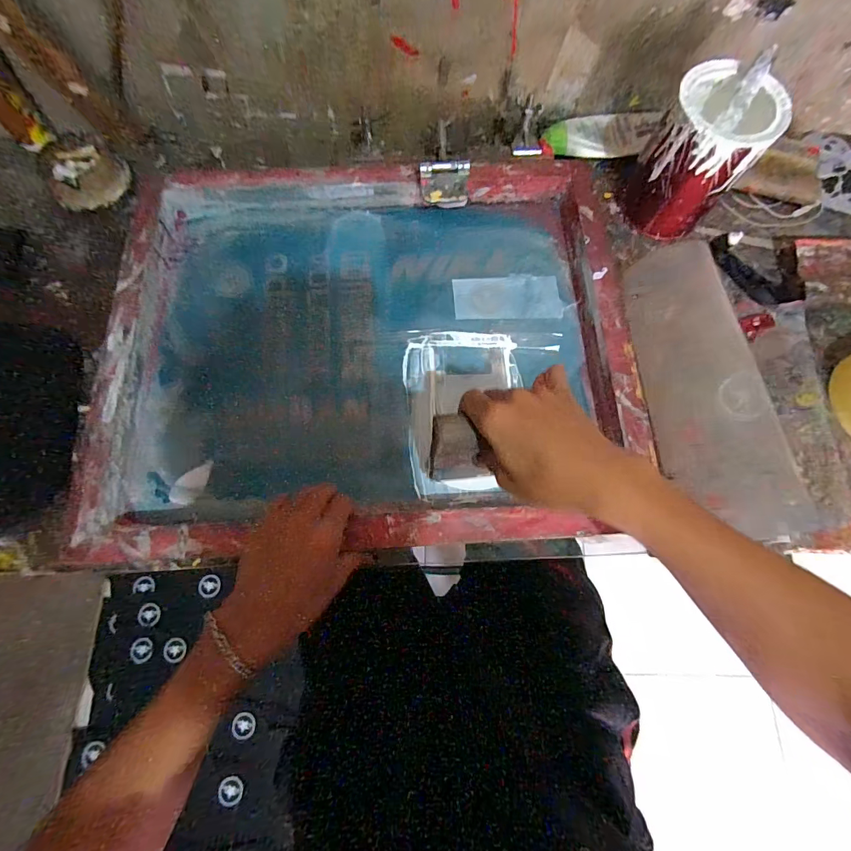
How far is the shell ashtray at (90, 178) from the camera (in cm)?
52.8
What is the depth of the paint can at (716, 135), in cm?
47.5
